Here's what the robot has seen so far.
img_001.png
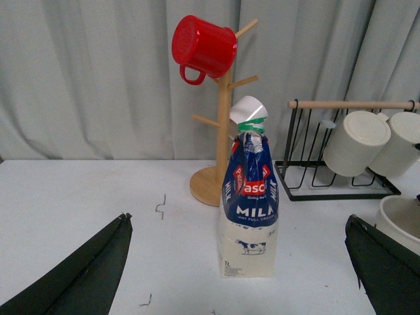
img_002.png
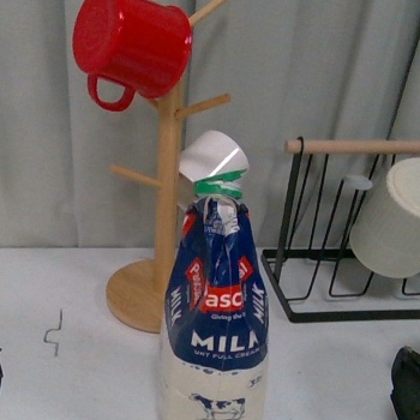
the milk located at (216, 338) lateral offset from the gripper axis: Right 4 cm.
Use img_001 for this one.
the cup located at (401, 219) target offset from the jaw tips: Right 29 cm, down 21 cm and forward 22 cm.
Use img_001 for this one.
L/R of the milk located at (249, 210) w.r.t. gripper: Right.
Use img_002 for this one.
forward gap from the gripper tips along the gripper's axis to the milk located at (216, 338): 15 cm.
